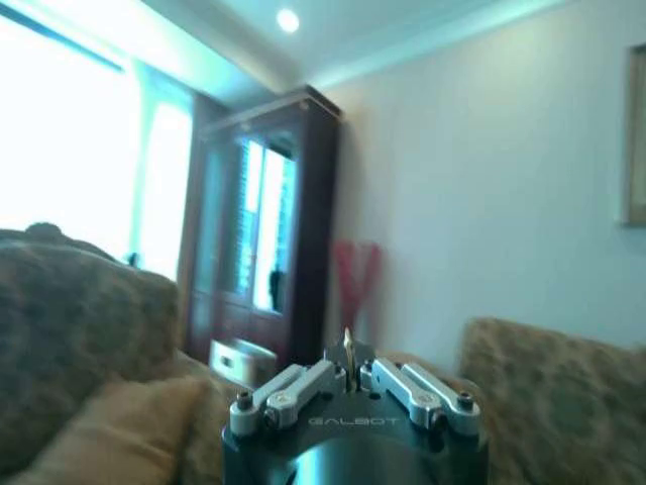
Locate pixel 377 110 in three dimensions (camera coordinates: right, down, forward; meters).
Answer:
(0.372, -0.776, 2.511)

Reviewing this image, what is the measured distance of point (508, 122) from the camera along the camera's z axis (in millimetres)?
1911

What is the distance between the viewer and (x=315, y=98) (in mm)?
2493

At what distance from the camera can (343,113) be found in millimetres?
2727

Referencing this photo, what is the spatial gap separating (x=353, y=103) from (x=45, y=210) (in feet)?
8.663

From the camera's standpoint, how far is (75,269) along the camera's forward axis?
1.182m

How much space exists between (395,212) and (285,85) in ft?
5.073

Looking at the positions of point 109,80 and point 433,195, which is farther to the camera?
point 109,80

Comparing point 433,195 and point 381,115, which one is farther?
point 381,115

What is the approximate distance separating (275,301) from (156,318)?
3.649 feet

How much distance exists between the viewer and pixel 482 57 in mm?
2017

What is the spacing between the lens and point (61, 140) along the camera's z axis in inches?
111.40

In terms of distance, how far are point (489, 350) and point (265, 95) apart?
2.593 m

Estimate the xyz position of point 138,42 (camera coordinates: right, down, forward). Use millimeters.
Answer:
(-1627, -1308, 2803)

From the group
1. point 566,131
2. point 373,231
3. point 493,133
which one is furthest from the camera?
point 373,231

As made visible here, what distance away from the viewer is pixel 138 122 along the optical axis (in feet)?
10.489

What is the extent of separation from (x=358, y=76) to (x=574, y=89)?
4.798 ft

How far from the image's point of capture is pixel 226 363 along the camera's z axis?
2132 millimetres

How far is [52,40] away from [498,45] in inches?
137.12

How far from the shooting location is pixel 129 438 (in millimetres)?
1028

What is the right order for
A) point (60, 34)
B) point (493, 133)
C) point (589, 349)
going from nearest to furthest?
1. point (589, 349)
2. point (493, 133)
3. point (60, 34)

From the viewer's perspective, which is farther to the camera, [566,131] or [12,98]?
[12,98]

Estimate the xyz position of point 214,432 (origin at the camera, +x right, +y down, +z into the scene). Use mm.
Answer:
(-375, 461, 1078)
